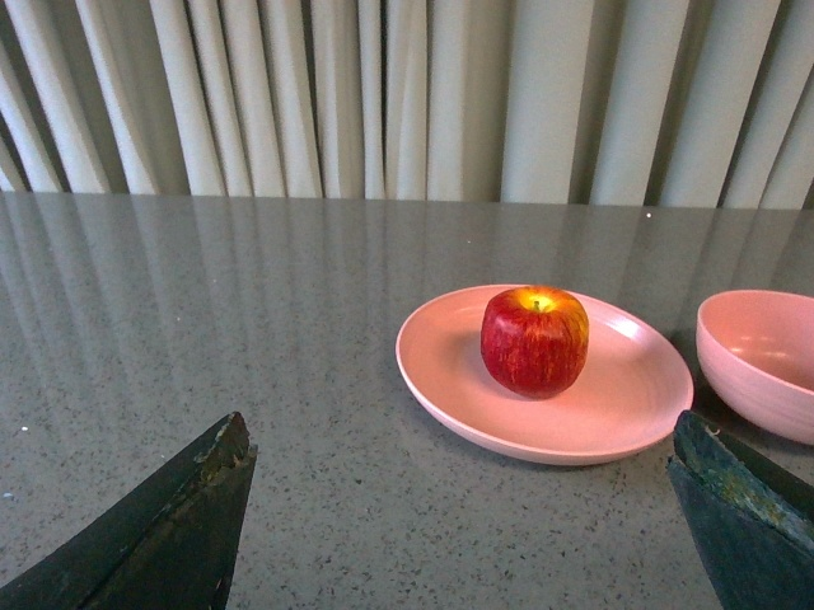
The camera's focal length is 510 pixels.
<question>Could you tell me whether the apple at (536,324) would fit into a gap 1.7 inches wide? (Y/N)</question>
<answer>N.</answer>
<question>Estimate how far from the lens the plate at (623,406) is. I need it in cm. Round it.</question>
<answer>33 centimeters.</answer>
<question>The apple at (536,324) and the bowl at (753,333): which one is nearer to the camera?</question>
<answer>The apple.</answer>
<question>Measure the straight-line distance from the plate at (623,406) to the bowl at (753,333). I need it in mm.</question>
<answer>128 millimeters.</answer>
